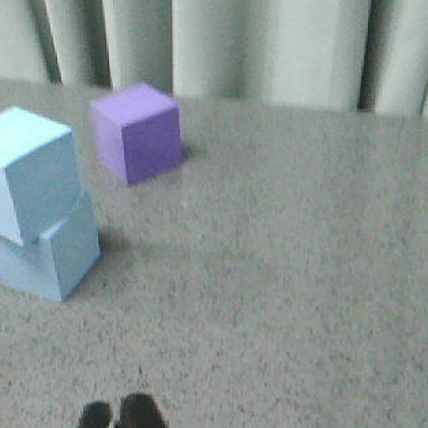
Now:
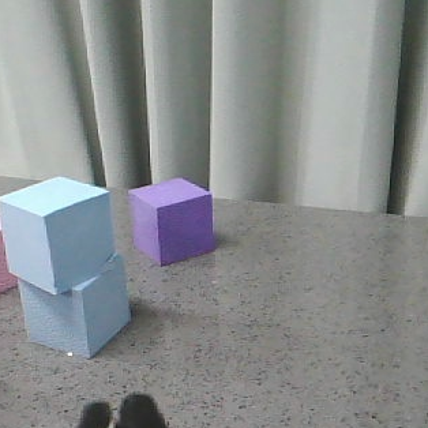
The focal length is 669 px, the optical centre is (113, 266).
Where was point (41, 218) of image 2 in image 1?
[1, 170]
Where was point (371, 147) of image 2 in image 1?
[345, 42]
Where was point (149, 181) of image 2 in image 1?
[108, 77]
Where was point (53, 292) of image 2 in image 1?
[20, 243]
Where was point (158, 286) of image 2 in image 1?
[127, 212]
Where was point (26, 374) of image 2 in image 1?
out of view
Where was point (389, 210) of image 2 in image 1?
[360, 106]
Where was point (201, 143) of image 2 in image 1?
[163, 33]
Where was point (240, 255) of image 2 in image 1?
[209, 169]
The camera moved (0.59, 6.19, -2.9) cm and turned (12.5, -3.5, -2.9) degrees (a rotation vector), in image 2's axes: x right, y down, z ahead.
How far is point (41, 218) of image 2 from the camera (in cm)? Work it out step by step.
Match in image 1: (1, 170)
Lens distortion: small
With the camera's turn undone = (1, 170) rotated by (-12.5, 3.5, 2.9) degrees = (45, 312)
Parallax in y = 312 - 218 = 94 px
Pixels from centre = 312 - 266 = 46 px
Depth = (focal length × move down - pixels from centre × move ahead) / parallax = (669 × 6.19 - 46 × (-2.9)) / 94 = (4141.11 - (-133.4)) / 94 = 4274.51 / 94 = 45.5 cm
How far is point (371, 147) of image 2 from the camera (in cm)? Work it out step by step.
Match in image 1: (345, 42)
Lens distortion: small
With the camera's turn undone = (345, 42) rotated by (-12.5, 3.5, 2.9) degrees = (387, 205)
Parallax in y = 205 - 147 = 58 px
Pixels from centre = 205 - 266 = -61 px
Depth = (focal length × move down - pixels from centre × move ahead) / parallax = (669 × 6.19 - (-61) × (-2.9)) / 58 = (4141.11 - 176.9) / 58 = 3964.21 / 58 = 68.3 cm
